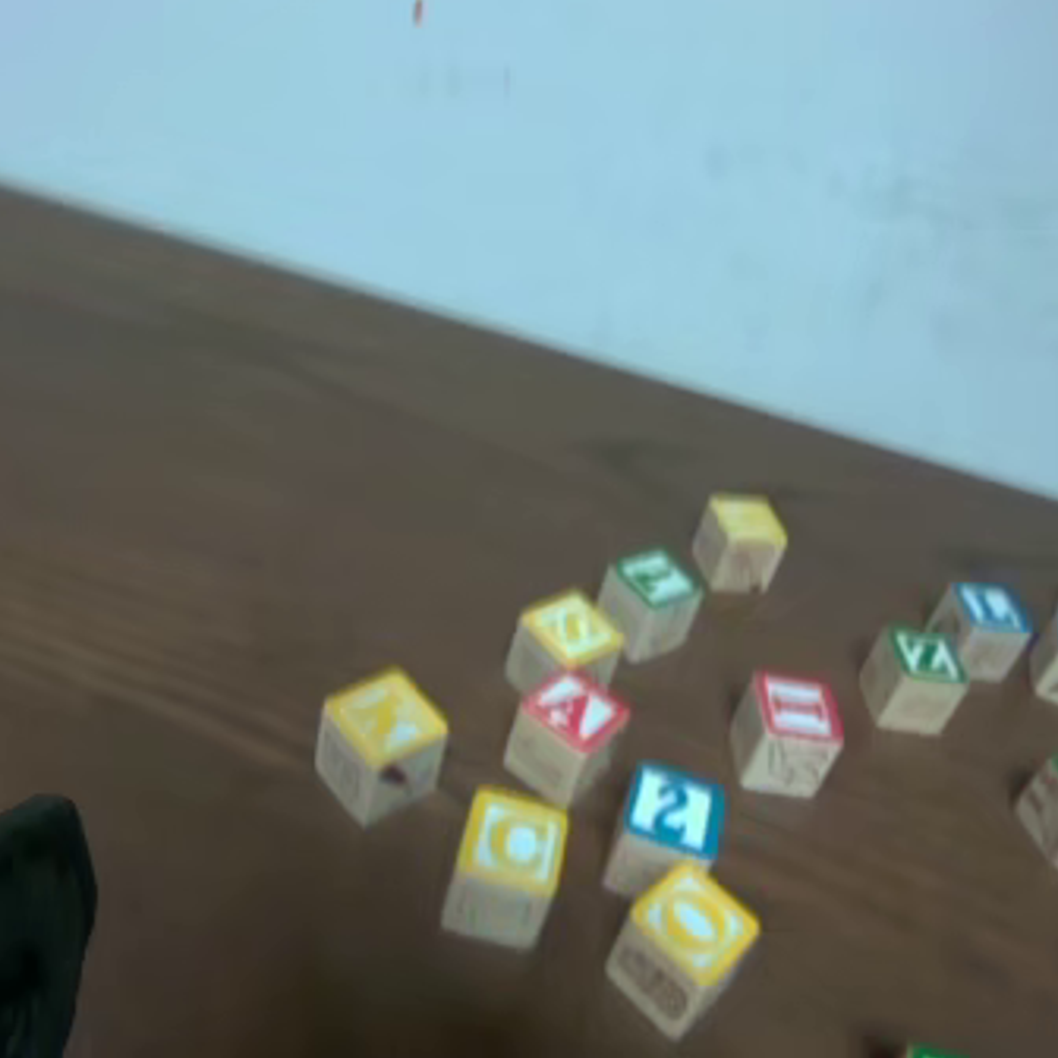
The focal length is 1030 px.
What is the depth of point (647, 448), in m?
0.558
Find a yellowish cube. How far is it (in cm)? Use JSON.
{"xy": [382, 744], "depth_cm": 31.7}
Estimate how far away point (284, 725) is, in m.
0.351
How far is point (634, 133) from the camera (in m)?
0.557
